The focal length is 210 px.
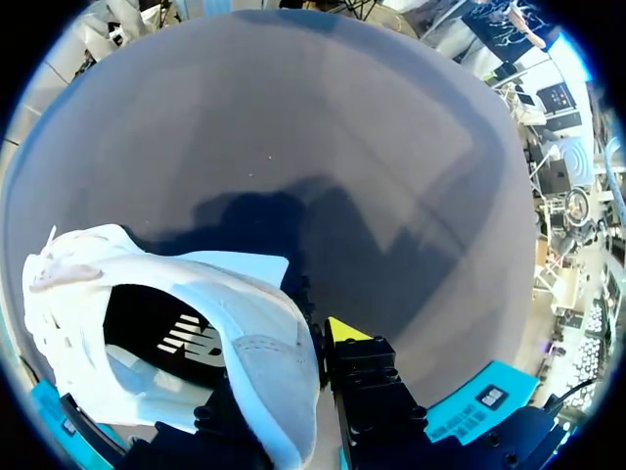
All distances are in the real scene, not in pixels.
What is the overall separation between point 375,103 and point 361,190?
0.107m

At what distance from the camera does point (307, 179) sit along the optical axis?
0.548 feet

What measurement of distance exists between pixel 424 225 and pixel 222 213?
0.194m

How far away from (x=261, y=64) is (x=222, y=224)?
17.4 cm

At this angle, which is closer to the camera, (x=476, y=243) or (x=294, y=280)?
(x=294, y=280)

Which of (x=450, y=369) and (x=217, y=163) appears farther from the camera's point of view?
(x=450, y=369)

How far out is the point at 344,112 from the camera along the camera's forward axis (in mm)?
174

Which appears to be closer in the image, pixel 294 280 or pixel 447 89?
pixel 294 280

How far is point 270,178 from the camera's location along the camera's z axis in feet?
0.527

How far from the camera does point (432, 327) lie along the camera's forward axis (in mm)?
200

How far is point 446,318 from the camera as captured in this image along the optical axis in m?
0.205

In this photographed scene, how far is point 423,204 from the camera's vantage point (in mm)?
194

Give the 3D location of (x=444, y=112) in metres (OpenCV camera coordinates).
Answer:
(0.190, -0.182, 0.208)

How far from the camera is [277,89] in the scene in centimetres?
16.0

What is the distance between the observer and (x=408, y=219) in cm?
18.9

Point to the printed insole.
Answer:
[187, 338]

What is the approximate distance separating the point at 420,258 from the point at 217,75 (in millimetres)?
283

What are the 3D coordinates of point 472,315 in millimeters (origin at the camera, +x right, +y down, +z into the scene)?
(237, 112, 220)
